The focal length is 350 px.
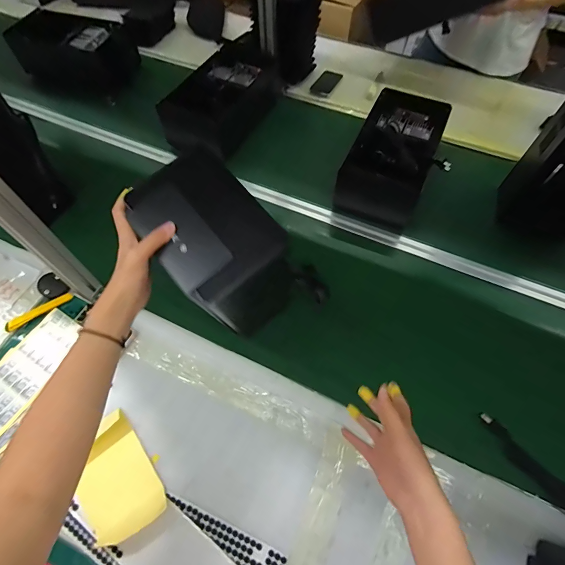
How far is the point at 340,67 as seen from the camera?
1.240 m

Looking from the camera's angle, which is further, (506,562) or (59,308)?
(59,308)

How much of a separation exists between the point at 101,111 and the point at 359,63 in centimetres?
91.9

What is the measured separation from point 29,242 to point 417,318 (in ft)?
2.856

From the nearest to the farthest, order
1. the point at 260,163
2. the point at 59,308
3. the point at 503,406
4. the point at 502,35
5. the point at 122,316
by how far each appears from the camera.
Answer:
the point at 122,316, the point at 503,406, the point at 59,308, the point at 260,163, the point at 502,35

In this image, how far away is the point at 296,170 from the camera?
38.13 inches

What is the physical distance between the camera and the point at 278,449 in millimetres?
631

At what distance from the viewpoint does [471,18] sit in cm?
110.8

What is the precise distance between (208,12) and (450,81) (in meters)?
0.950

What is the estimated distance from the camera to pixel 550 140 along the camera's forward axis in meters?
0.731

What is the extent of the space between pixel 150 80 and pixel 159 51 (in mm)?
134

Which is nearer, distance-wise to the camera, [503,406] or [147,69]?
[503,406]

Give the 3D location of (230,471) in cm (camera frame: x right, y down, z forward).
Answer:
(-9.4, 33.9, 61.9)

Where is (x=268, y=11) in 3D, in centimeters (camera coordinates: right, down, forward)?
(-3.9, -76.3, 97.1)

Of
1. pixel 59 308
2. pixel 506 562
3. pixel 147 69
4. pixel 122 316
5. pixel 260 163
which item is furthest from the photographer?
pixel 147 69

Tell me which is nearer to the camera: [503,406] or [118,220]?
[118,220]

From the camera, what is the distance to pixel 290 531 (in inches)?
22.48

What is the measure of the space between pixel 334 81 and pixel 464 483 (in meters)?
1.186

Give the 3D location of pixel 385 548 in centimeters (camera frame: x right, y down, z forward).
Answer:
(16.6, 42.9, 55.7)

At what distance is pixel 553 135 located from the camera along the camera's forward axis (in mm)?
725

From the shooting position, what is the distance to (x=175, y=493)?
0.596m

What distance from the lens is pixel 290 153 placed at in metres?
0.989

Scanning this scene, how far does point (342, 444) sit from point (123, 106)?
1258 mm
